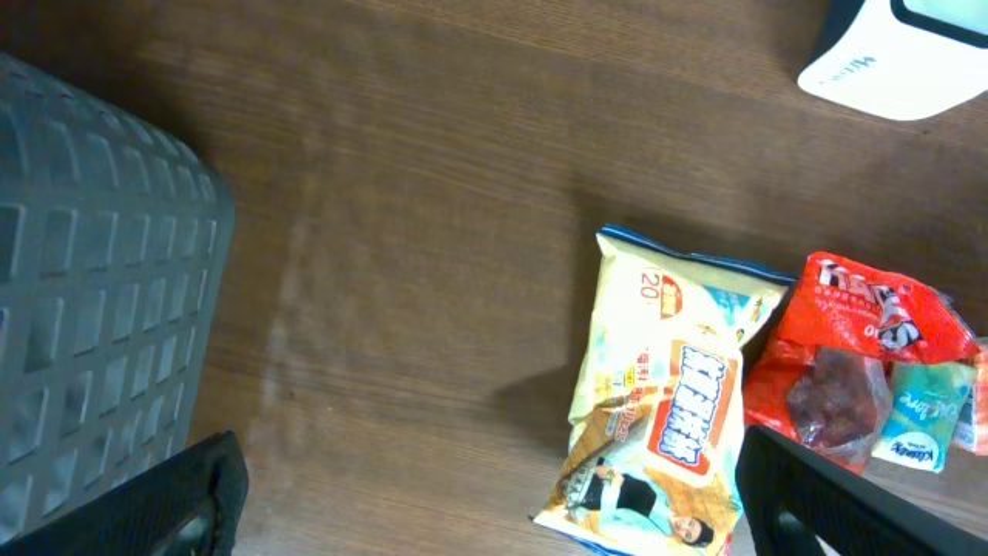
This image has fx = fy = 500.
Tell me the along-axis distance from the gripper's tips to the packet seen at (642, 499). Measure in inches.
6
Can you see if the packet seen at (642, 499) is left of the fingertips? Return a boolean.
false
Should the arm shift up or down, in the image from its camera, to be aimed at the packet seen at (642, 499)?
down
